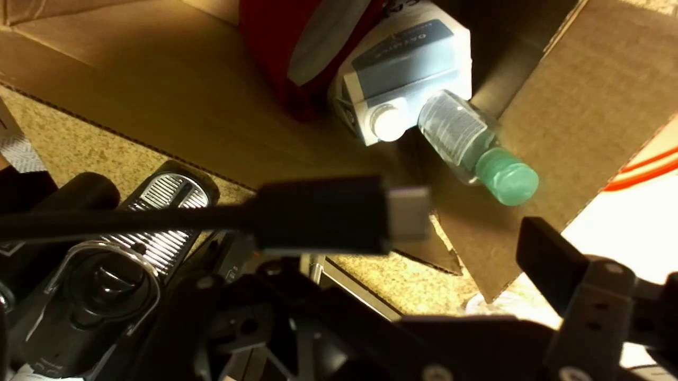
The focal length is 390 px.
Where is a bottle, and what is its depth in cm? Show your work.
Pixel: (457, 128)
Endpoints: (452, 170), (495, 135)
Size in pixels = √((495 - 452)² + (170 - 135)²) = 55 px
Real size ≈ 3.2 cm
Distance = focal length × real size / size in pixels = 390 × 3.2 / 55 = 22.7 cm
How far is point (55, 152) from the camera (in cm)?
58.3
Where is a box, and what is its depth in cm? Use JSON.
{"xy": [140, 65], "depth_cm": 26.1}
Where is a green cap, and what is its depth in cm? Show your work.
Pixel: (505, 173)
Endpoints: (484, 153), (529, 198)
Size in pixels = √((529 - 484)² + (198 - 153)²) = 64 px
Real size ≈ 3.4 cm
Distance = focal length × real size / size in pixels = 390 × 3.4 / 64 = 20.7 cm
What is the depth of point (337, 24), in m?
0.32
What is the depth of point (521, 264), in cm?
15.9
